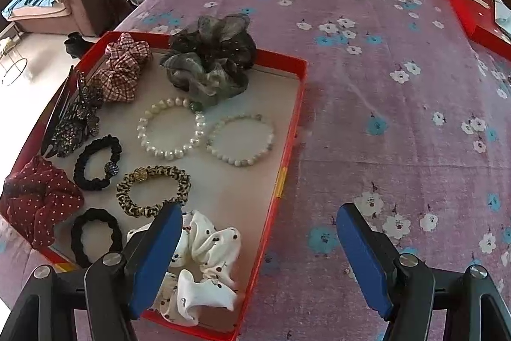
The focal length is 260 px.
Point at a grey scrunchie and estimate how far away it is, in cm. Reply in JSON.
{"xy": [212, 63], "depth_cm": 23.3}
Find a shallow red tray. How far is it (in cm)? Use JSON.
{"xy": [290, 136], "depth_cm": 22.3}
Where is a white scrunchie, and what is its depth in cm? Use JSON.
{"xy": [206, 259], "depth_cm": 16.4}
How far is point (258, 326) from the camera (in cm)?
16.2
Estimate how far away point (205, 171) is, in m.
0.224
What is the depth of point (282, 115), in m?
0.257
